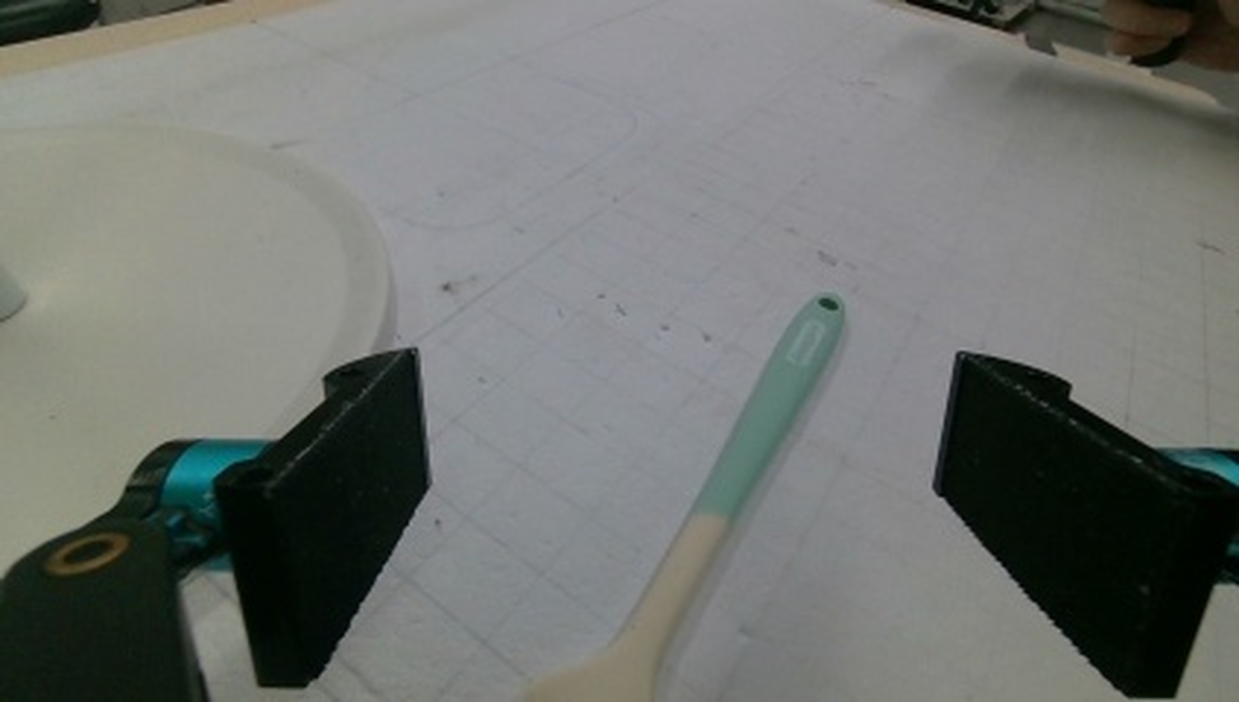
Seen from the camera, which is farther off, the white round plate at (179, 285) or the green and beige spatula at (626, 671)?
white round plate
